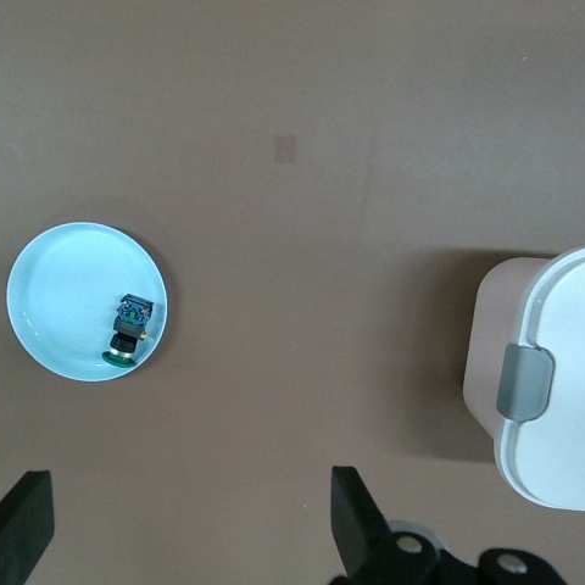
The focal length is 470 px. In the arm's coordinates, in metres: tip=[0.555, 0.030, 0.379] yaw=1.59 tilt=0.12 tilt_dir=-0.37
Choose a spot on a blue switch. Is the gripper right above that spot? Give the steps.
Blue switch: at (129, 327)
Going straight down, the gripper lands at: (230, 285)
Offset right in the picture ≈ -0.111 m
Offset up in the picture ≈ -0.040 m
Picture right, in the arm's axes = (cos(yaw), sin(yaw)) = (cos(1.59), sin(1.59)) = (-0.019, 1.000)
Picture up, in the arm's axes = (-sin(yaw), cos(yaw)) = (-1.000, -0.019)
Move = offset right * picture right + offset up * picture up = -0.111 * (-0.019, 1.000) + (-0.040) * (-1.000, -0.019) = (0.042, -0.110) m
New position = tip + move = (0.555, 0.030) + (0.042, -0.110) = (0.597, -0.080) m
Length of the move = sqrt(0.042^2 + (-0.110)^2) = 0.118 m
Lined up (within 0.02 m)? 0.118 >= 0.02, so no
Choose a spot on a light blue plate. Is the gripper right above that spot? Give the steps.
Light blue plate: at (57, 304)
Going straight down, the gripper lands at: (230, 285)
Offset right in the picture ≈ -0.201 m
Offset up in the picture ≈ -0.018 m
Picture right, in the arm's axes = (cos(yaw), sin(yaw)) = (cos(1.59), sin(1.59)) = (-0.019, 1.000)
Picture up, in the arm's axes = (-sin(yaw), cos(yaw)) = (-1.000, -0.019)
Move = offset right * picture right + offset up * picture up = -0.201 * (-0.019, 1.000) + (-0.018) * (-1.000, -0.019) = (0.022, -0.201) m
New position = tip + move = (0.555, 0.030) + (0.022, -0.201) = (0.577, -0.171) m
Length of the move = sqrt(0.022^2 + (-0.201)^2) = 0.202 m
Lined up (within 0.02 m)? 0.202 >= 0.02, so no
